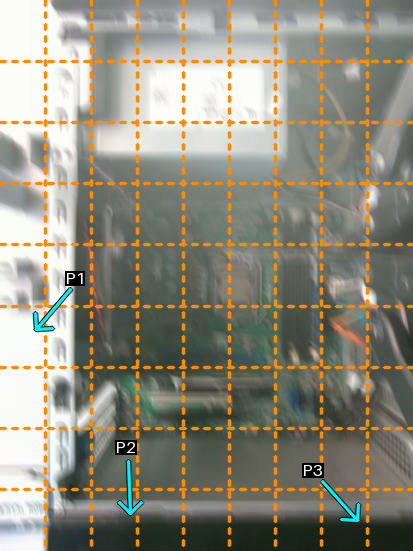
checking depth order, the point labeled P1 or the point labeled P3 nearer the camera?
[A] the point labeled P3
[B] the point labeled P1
[A] the point labeled P3
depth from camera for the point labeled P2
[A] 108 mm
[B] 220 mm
[B] 220 mm
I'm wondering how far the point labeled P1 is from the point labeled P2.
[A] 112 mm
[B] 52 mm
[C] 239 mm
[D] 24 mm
[C] 239 mm
